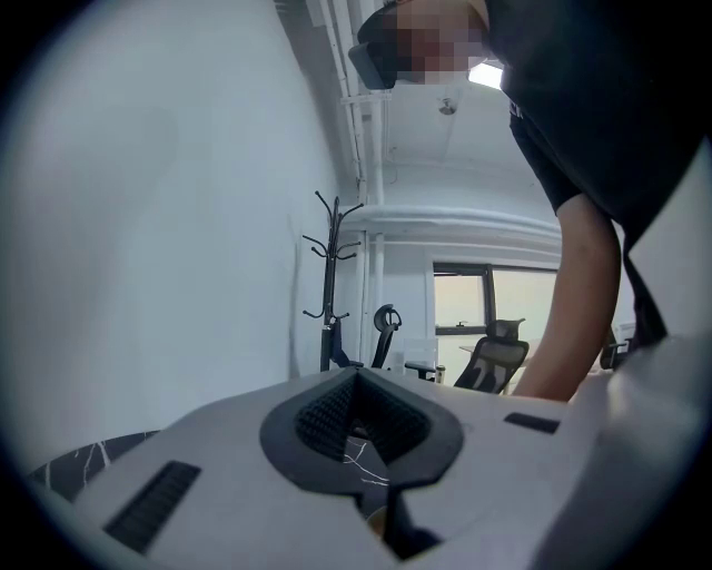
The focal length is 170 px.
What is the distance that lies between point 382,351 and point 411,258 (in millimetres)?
1363

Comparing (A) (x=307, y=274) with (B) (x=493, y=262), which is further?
(B) (x=493, y=262)

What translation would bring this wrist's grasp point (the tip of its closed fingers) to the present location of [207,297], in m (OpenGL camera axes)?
(-0.475, 0.018, -0.315)

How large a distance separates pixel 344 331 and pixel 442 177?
238.5 cm

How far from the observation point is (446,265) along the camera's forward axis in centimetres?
211.4

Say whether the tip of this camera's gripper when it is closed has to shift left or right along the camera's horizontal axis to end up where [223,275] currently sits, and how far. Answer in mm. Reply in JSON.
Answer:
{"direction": "left", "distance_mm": 466}

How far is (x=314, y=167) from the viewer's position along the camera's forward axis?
45.77 inches

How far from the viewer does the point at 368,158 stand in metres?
1.736

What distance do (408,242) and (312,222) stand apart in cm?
125.2

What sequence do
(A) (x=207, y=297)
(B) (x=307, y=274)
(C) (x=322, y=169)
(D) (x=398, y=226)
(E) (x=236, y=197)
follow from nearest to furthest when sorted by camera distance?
(A) (x=207, y=297)
(E) (x=236, y=197)
(B) (x=307, y=274)
(C) (x=322, y=169)
(D) (x=398, y=226)

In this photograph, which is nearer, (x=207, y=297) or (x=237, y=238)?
(x=207, y=297)

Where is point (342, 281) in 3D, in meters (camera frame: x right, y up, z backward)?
(-0.161, 0.061, -1.888)

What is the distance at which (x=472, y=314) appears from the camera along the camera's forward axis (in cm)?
205.6

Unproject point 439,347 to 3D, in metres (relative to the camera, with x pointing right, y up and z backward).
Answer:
(1.098, -0.808, -2.001)

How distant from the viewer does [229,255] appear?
513mm

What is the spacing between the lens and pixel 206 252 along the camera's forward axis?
16.33 inches

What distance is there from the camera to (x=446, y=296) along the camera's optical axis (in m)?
2.117

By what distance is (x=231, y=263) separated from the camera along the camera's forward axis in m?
0.527

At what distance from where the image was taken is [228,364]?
0.490 metres

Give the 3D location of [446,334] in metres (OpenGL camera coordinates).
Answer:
(1.199, -0.640, -2.029)

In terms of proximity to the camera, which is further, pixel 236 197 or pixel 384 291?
pixel 384 291

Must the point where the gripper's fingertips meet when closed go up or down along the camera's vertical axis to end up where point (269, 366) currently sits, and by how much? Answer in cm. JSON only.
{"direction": "down", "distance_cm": 34.8}

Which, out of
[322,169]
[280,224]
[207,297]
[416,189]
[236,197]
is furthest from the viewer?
[416,189]

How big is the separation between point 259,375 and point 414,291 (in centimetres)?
171.5

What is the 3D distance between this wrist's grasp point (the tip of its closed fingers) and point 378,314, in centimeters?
97.5

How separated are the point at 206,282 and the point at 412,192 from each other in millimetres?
2235

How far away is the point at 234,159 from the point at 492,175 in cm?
320.9
